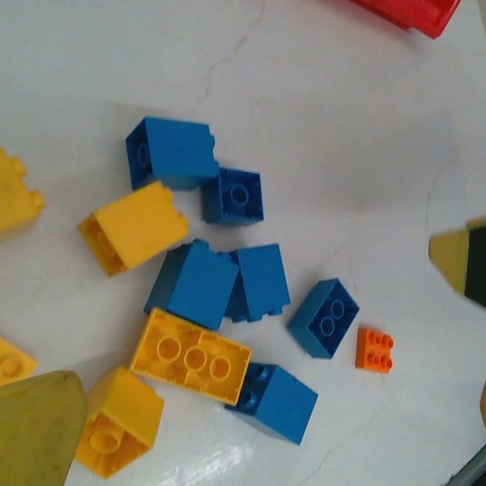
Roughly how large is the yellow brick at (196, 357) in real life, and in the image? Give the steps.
Physical size ≈ 6.2 cm
Endpoints: (141, 339), (245, 374)
Size in pixels = √((245 - 141)² + (374 - 339)²) = 110 px
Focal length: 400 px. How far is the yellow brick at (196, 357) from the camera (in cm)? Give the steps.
Distance = focal length · physical size / size in pixels = 400 · 6.2 / 110 = 22.5 cm
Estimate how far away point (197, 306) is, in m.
0.206
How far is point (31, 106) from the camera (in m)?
0.201
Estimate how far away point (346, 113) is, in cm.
36.6
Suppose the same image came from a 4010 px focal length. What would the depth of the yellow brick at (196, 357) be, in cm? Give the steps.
Distance = focal length · physical size / size in pixels = 4010 · 6.2 / 110 = 226.0 cm
